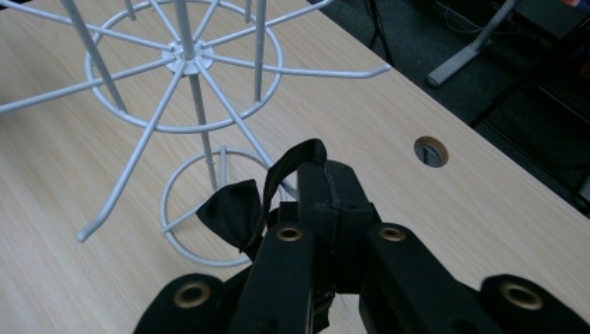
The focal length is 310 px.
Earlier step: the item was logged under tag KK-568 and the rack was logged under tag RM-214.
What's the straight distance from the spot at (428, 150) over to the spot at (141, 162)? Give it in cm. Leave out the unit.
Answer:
37.4
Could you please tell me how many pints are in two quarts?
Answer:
Four pints
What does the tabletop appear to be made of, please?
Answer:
It appears to be made of wood or a wood-look laminate.
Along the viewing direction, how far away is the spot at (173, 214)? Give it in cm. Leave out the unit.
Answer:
32.5
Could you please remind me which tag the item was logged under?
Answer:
KK-568
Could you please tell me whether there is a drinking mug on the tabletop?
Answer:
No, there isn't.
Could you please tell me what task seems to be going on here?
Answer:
The gripper seems to be handling a black bow tie near a white wire rack, perhaps to hang it up or take it off.
